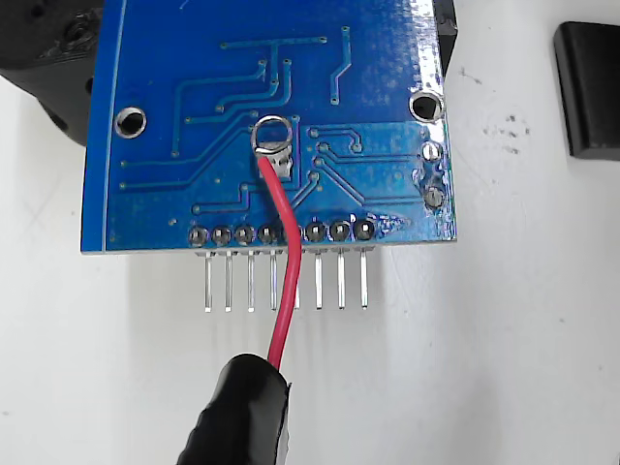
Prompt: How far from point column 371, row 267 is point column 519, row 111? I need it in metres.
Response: 0.078

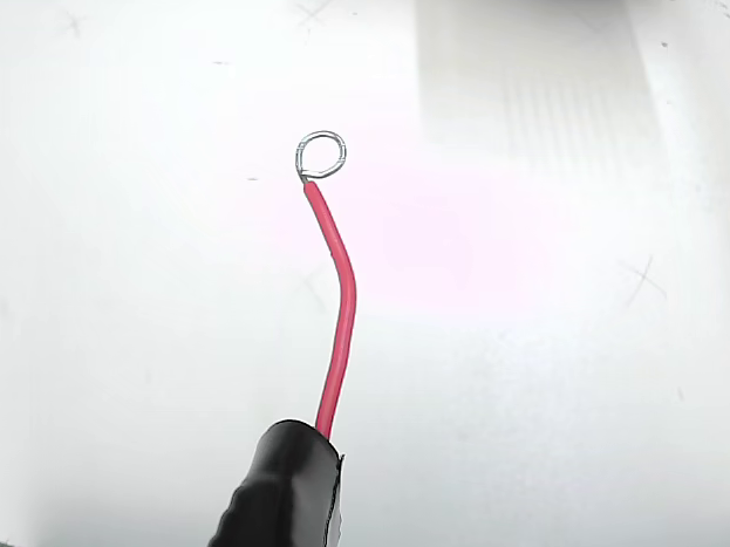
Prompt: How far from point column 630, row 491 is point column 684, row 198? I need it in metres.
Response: 0.106

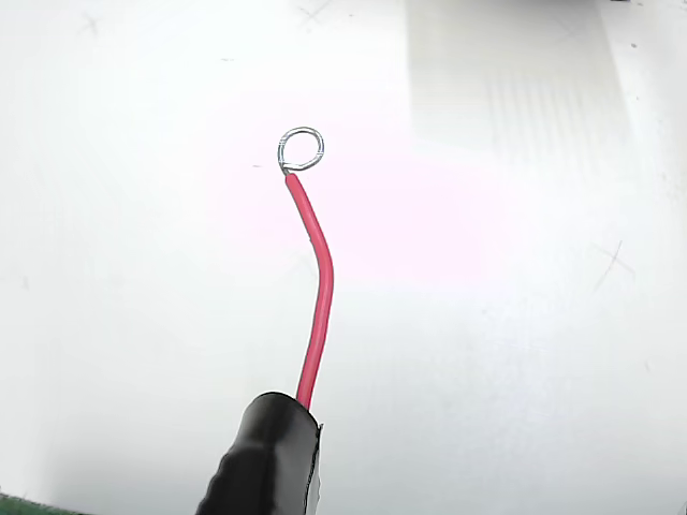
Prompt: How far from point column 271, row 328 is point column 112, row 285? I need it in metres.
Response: 0.063

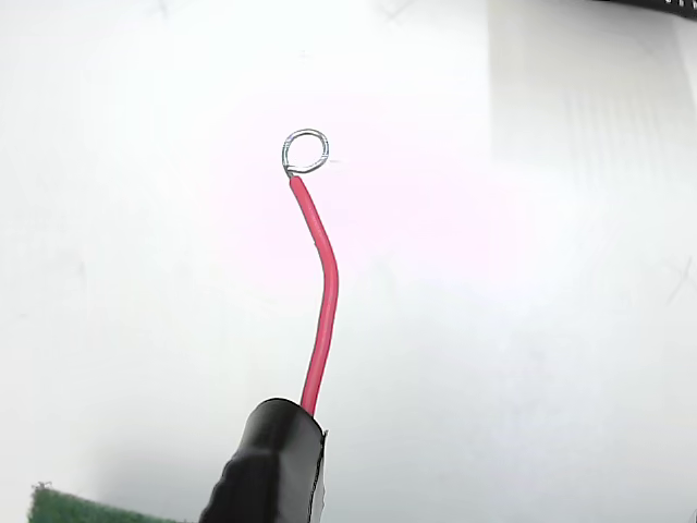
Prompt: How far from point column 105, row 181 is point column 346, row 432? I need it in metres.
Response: 0.137

